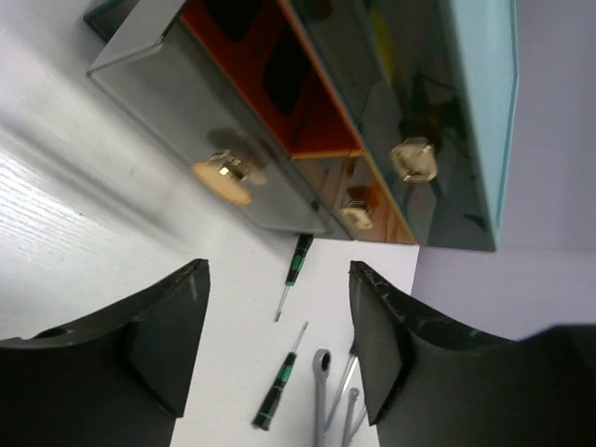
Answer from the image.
If this photo were turned upside down, would the gold knob at <413, 157> show up to the left or right of the black-handled screwdriver at <265, 413>?

left

Using pixel coordinates with the origin at the top-left corner, does the black-handled screwdriver at <265, 413> have a larger x value than the gold knob at <413, 157>?

no

Would the black-handled screwdriver at <265, 413> need a longer hook than the gold knob at <413, 157> to pull it in to the camera?

yes

Under the convention that brightness falls off with distance from the lens in a depth image, which object shows up more brightly, the gold knob at <413, 157> or the black-handled screwdriver at <265, 413>?

the gold knob

